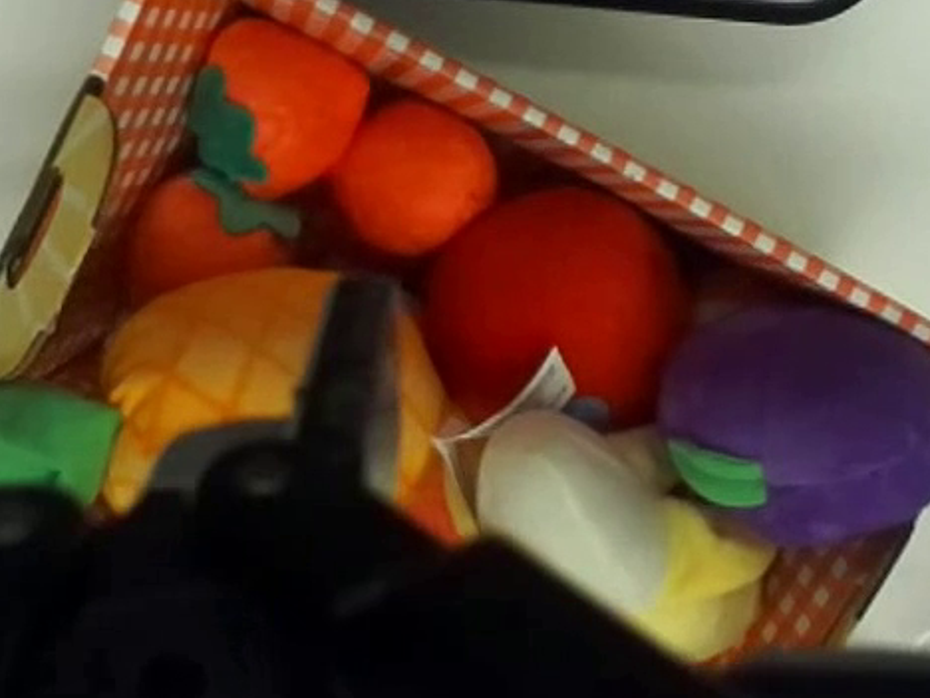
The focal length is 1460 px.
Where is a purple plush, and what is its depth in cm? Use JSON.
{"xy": [809, 408], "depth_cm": 39.6}
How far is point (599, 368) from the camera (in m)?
0.43
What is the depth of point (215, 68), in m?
0.43
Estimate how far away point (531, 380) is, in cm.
41.0
